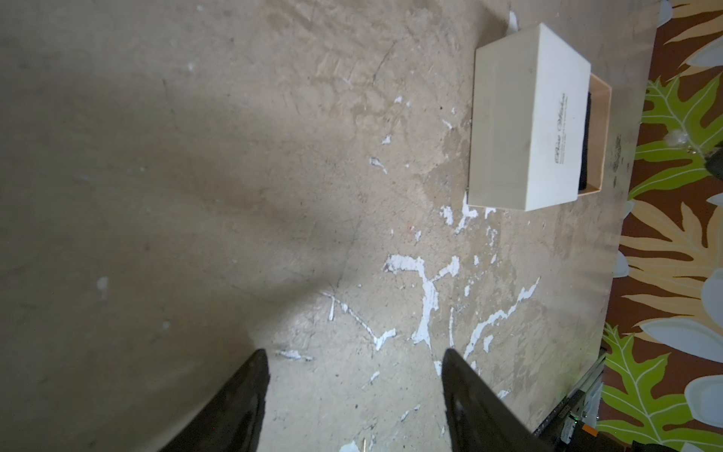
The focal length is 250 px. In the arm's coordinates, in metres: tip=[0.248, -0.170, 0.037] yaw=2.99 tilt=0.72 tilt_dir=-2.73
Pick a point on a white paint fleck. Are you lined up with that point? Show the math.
White paint fleck: pixel (525, 294)
Going straight down, the gripper lands at: (325, 334)
Error right in the image: about 0.226 m
Error up in the image: about -0.034 m, ignoring height (the point only appears above the landing spot because of the viewpoint)
Image right, in the arm's axes = (cos(yaw), sin(yaw)) = (cos(2.99), sin(2.99)) = (-0.989, 0.151)
Image up, in the arm's axes = (-sin(yaw), cos(yaw)) = (-0.151, -0.989)
Move = error right * image right + error up * image up = 0.226 * (-0.989, 0.151) + (-0.034) * (-0.151, -0.989) = (-0.218, 0.068) m
Goal = tip + move = (0.248, -0.170) + (-0.218, 0.068) = (0.030, -0.102) m
Distance to move = sqrt((-0.218)^2 + 0.068^2) = 0.228 m
Lined up (within 0.02 m)? 0.228 >= 0.02, so no
